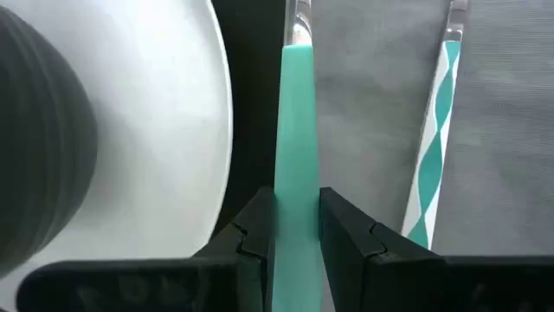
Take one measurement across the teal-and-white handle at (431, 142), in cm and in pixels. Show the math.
Real size: about 1.0 cm
Edges: (421, 141), (445, 145)
Apparent size = sqrt((445 - 421)^2 + (145 - 141)^2) = 24 px
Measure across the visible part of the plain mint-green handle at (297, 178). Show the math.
Real size: about 1.5 cm
Edges: (274, 178), (318, 178)
Apparent size = 318 - 274 = 44 px
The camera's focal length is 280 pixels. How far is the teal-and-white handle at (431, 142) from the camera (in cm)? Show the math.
Distance from the camera = focal length * real size / apparent size = 280 * 1.0 / 24 = 11.7 cm
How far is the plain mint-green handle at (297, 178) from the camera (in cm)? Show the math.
Distance from the camera = focal length * real size / apparent size = 280 * 1.5 / 44 = 9.5 cm
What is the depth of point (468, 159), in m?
0.125
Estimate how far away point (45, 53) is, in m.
0.126
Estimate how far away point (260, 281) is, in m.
0.063
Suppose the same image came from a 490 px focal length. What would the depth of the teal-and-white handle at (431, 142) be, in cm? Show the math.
Distance from the camera = focal length * real size / apparent size = 490 * 1.0 / 24 = 20.4 cm
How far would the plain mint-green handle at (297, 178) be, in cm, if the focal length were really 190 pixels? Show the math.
Distance from the camera = focal length * real size / apparent size = 190 * 1.5 / 44 = 6.5 cm
